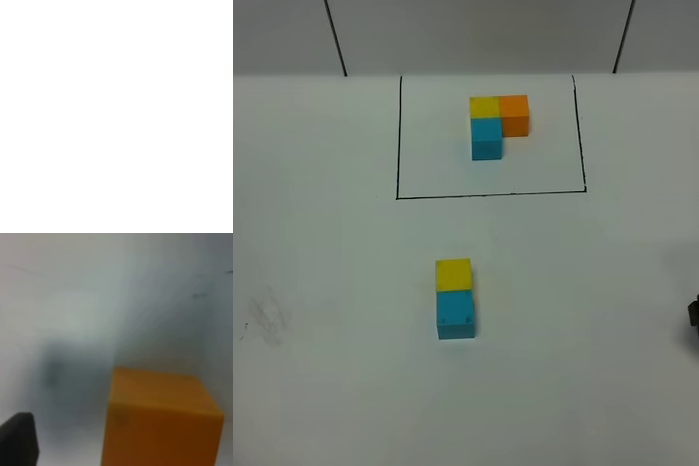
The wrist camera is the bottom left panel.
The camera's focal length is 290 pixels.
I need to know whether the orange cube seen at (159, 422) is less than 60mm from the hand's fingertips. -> yes
